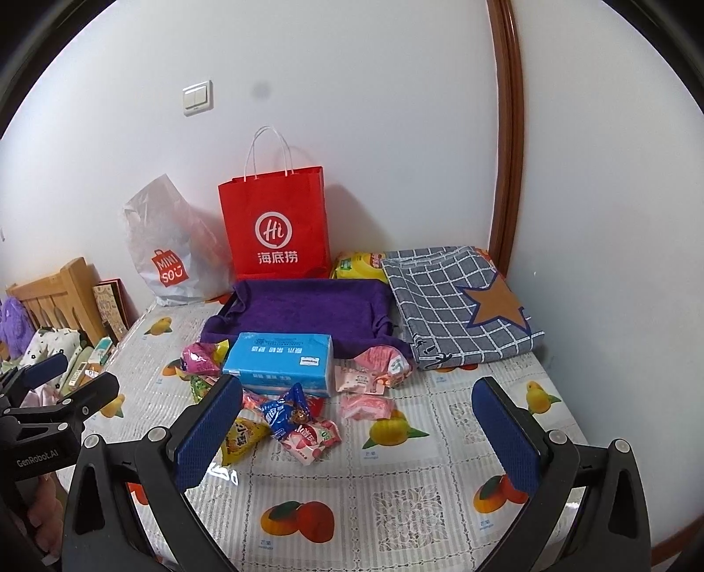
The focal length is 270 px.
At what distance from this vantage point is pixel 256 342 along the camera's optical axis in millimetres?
389

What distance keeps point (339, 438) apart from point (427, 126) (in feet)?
2.20

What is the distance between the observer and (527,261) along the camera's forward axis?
592mm

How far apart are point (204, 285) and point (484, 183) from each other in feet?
2.49

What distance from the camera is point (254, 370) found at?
0.35m

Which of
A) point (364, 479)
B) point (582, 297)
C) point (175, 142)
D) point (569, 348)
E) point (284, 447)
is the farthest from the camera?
point (175, 142)

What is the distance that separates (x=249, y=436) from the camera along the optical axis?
0.941 feet

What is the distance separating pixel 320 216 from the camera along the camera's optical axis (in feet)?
1.75

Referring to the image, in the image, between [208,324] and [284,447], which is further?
[208,324]

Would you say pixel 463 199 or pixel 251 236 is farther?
pixel 463 199

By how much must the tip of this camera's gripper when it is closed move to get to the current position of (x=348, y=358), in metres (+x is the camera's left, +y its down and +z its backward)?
(0.016, 0.062, -0.314)

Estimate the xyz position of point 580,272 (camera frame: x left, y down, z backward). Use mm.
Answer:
(-441, -54, -400)

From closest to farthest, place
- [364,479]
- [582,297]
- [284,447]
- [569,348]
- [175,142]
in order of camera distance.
[364,479], [284,447], [582,297], [569,348], [175,142]

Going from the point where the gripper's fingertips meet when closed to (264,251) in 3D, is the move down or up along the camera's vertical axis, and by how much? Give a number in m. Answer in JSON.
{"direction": "up", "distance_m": 0.145}

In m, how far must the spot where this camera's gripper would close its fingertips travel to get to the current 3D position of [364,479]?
0.22

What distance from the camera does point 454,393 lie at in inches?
14.60

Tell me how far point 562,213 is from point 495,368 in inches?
14.16

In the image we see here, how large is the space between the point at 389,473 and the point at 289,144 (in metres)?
0.68

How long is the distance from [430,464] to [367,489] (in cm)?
8.3

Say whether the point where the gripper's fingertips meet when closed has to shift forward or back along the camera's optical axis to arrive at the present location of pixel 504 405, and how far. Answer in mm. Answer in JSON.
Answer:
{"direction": "back", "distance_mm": 48}

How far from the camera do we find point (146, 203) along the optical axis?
40.6 cm

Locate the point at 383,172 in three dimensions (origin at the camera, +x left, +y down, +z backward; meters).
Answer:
(-0.063, -0.311, -0.611)

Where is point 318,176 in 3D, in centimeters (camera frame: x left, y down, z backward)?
(7.5, -23.9, -48.3)

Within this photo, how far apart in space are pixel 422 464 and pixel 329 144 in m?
0.65

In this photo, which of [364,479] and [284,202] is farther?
[284,202]

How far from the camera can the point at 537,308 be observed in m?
0.56

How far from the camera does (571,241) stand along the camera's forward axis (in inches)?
16.41
